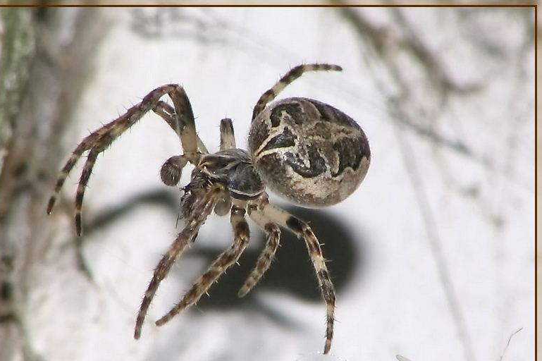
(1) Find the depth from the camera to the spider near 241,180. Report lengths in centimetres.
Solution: 5.5 centimetres
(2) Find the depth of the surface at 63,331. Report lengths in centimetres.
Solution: 6.1 centimetres
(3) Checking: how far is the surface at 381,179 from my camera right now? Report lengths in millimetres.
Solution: 64 millimetres
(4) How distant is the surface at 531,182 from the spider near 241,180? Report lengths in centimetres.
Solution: 2.1 centimetres
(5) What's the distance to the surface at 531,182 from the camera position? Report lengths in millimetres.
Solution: 65 millimetres
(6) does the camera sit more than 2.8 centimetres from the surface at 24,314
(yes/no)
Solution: yes
